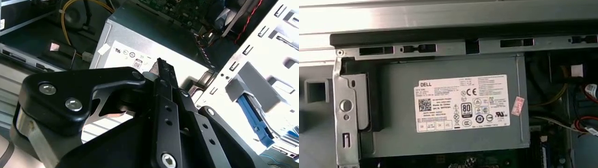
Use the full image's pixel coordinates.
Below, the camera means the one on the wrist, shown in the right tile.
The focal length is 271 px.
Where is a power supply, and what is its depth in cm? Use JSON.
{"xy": [453, 108], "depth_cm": 22.2}
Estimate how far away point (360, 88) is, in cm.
20.8
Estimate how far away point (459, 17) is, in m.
0.381
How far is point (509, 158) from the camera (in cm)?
36.0
